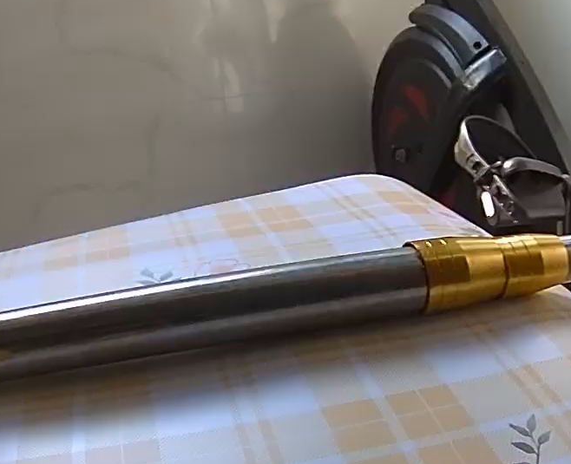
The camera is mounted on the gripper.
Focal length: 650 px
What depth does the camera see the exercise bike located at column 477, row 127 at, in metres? 0.68
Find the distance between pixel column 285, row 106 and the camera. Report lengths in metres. 1.39
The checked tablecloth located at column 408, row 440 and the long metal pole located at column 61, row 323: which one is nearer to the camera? checked tablecloth
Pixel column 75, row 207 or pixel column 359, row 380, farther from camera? pixel column 75, row 207
